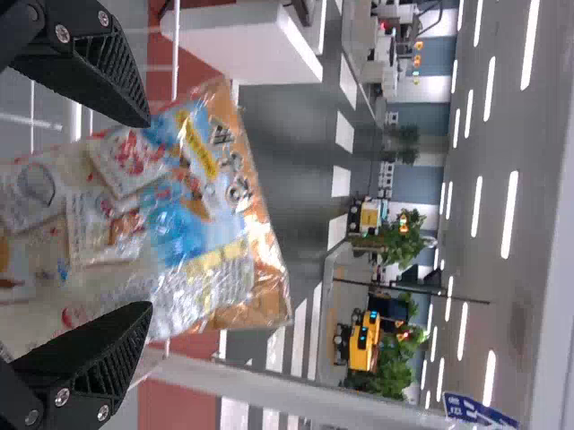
(1) Of the surface at (280, 229) and the surface at (21, 257), which is a longer way from the camera?
Solution: surface at (280, 229)
(2) Which of these is closer to the viewer: the surface at (266, 21) or the surface at (111, 296)?
Solution: surface at (111, 296)
(3) is the surface at (235, 131) more distant from the lens than the surface at (31, 208)
Solution: yes
(4) What depth would a depth sensor at the camera report for the surface at (73, 180)? [centimeters] A rough figure will do.
Solution: 18
(5) what's the real distance the surface at (111, 296) to the surface at (235, 131)
[centimeters] A rough figure will do.
Solution: 12
